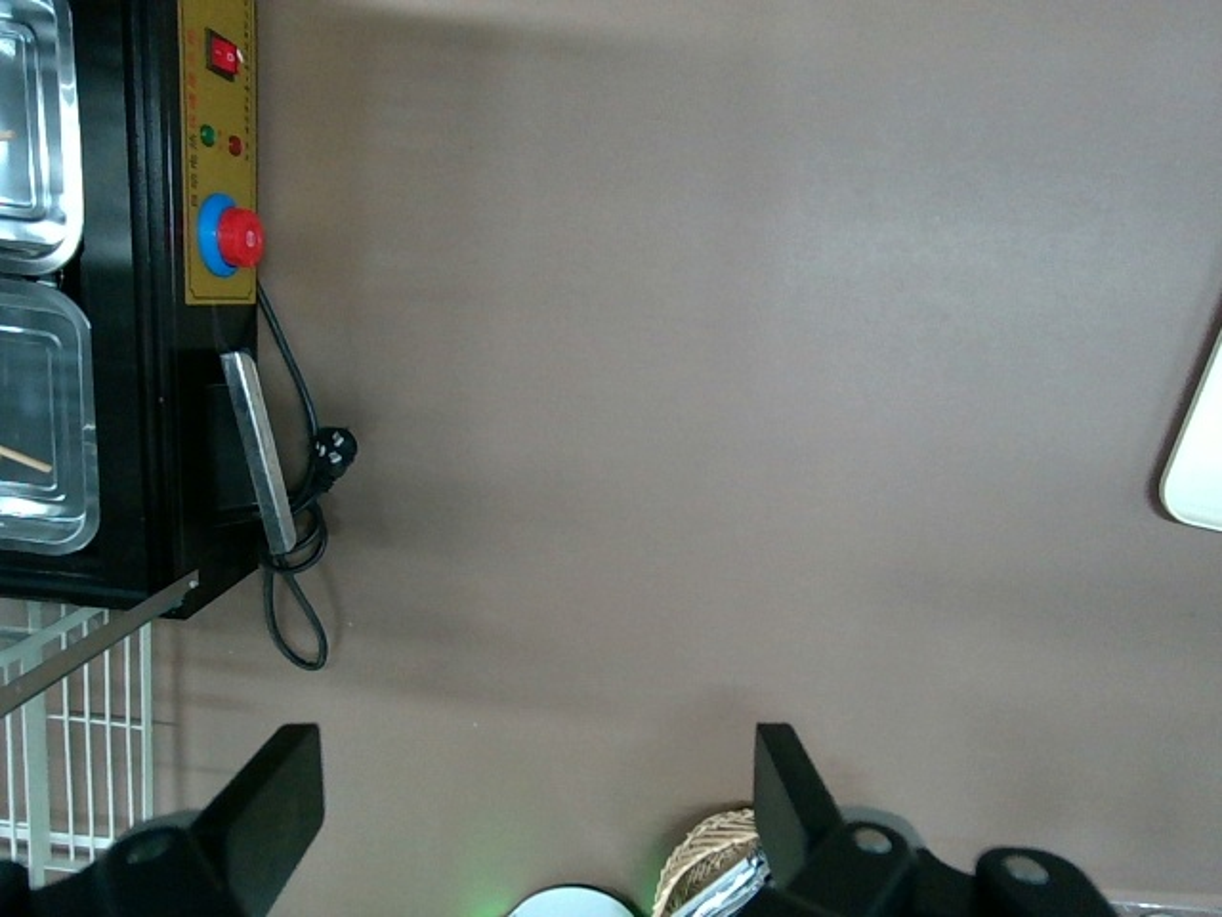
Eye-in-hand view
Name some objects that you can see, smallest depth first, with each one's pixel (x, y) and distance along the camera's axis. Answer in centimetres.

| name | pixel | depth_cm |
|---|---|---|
| black machine | [233, 858] | 10.2 |
| black machine | [161, 270] | 46.1 |
| clear plastic container | [48, 451] | 47.5 |
| wicker basket | [718, 843] | 64.4 |
| white wire rack | [77, 761] | 69.9 |

